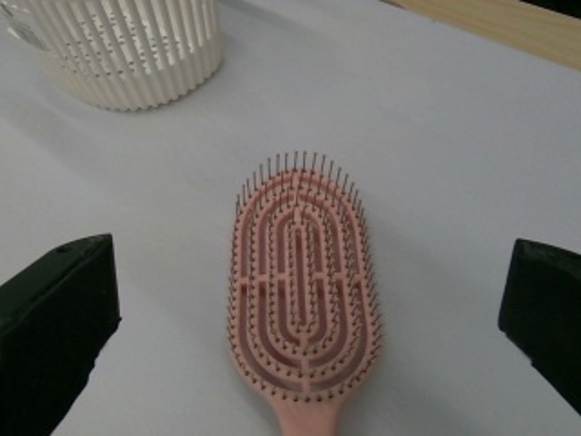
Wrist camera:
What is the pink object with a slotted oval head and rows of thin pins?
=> It is a hairbrush.
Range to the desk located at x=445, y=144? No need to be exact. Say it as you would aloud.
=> Twenty-five centimetres.
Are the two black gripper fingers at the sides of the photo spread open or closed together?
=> The gripper fingers are spread open.
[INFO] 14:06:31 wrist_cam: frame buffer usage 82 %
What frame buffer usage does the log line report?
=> The log line reports a frame buffer usage of 82 %.
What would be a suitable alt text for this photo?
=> A pink hairbrush lies bristles-up on a pale surface.
